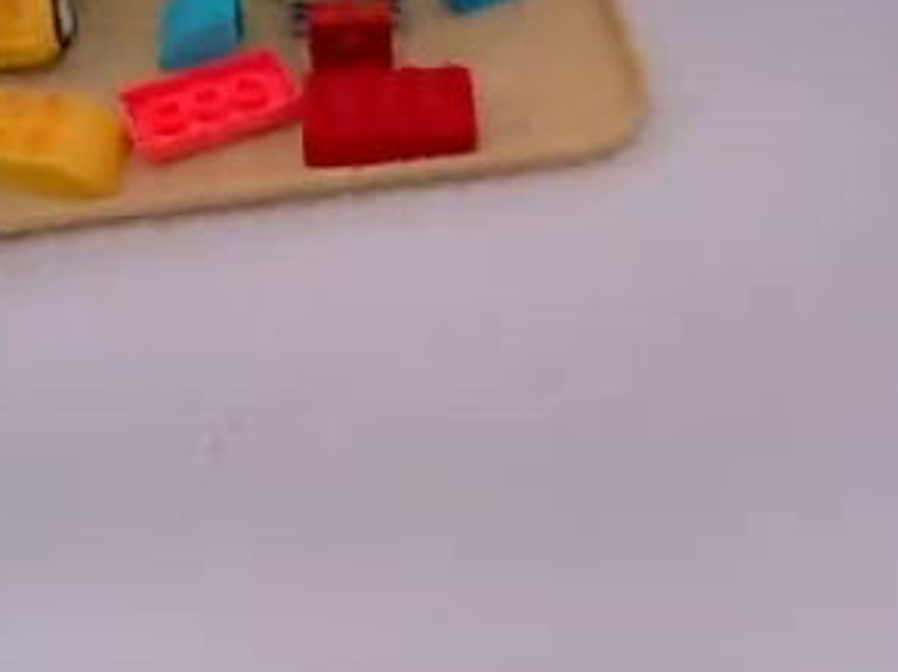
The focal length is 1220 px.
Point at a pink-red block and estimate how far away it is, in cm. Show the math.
Pixel: (226, 100)
Opposite edges: (131, 130), (290, 81)
Span in the image = √((290 - 131)² + (130 - 81)²) = 166 px
Actual span ≈ 6.3 cm
Distance from the camera = focal length · actual span / span in the image = 1220 · 6.3 / 166 = 46.3 cm
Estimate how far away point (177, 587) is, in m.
0.368
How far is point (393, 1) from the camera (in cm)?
48.8
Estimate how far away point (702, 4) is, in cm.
50.6
